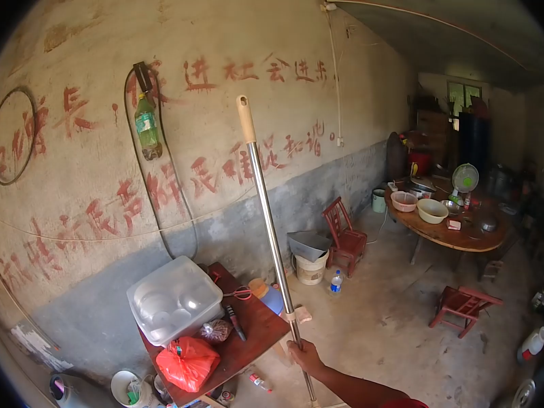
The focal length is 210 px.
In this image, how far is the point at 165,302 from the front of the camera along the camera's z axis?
0.820 meters

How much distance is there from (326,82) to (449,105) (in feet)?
14.863

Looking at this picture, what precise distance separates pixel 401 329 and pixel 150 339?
173.6 centimetres

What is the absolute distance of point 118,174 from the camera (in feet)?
2.627

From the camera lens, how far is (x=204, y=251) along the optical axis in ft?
4.116

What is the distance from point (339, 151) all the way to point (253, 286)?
1522 mm

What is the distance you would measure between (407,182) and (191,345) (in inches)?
84.79

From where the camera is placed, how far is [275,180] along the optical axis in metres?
1.498

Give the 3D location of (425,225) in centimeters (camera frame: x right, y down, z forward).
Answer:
(125.8, 16.9, 137.6)

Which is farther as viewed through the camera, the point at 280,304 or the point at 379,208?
the point at 379,208

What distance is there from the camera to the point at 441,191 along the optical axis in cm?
160.2

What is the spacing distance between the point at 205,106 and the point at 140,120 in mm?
373

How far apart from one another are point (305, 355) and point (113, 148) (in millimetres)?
1124

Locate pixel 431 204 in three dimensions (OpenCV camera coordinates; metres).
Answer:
(1.437, -0.003, 1.487)

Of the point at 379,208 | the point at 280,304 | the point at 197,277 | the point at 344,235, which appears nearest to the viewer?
the point at 197,277

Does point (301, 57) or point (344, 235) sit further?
point (344, 235)

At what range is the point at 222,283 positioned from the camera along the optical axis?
116.0 cm

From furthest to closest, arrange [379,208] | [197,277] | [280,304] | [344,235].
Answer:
[379,208] > [344,235] > [280,304] > [197,277]

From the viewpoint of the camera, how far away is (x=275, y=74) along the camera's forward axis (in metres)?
1.253

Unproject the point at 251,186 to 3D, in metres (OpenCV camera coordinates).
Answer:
(-0.134, -0.118, 1.369)

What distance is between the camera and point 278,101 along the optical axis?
1355mm

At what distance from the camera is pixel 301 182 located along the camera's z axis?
1.735 meters
